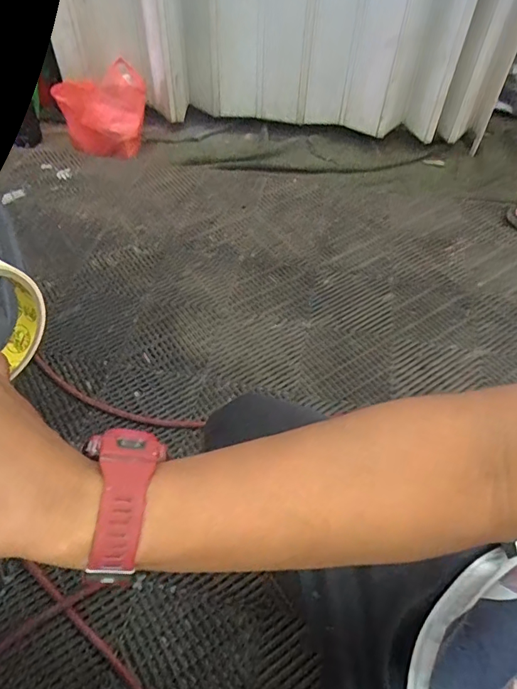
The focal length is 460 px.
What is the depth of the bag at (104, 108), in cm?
148.9
